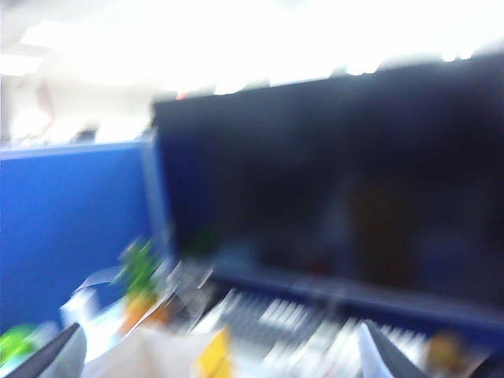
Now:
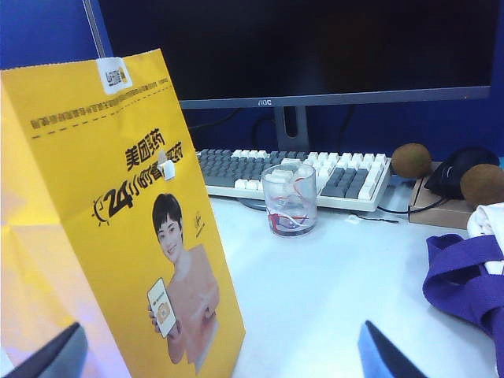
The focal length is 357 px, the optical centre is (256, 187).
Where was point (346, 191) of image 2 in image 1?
out of view
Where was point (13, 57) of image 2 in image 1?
[78, 213]
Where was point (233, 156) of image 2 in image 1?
[262, 321]
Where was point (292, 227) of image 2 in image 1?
out of view
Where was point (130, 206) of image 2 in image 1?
out of view
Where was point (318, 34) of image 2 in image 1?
[349, 245]
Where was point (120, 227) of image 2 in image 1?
out of view
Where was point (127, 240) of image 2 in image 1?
out of view
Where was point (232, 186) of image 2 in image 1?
[260, 363]
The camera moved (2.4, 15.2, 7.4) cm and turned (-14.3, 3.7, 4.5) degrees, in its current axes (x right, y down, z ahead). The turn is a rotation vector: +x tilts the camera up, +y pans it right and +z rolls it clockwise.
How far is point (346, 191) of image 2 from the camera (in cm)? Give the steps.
In image 1: out of view, so can't triangulate
Estimated depth ≈ 55.1 cm
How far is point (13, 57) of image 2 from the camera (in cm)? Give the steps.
In image 1: (78, 213)
Lens distortion: small
Corrected for the turn = (78, 213) rotated by (14.3, -3.7, -4.5) degrees = (46, 138)
Disparity in y = 138 - 57 = 81 px
Pixels from centre = 138 - 187 = -49 px
Depth = (focal length · move down - pixels from centre · move ahead) / disparity = (357 · 15.2 - (-49) · 7.4) / 81 = (5426.4 - (-362.6)) / 81 = 5789 / 81 = 71.5 cm
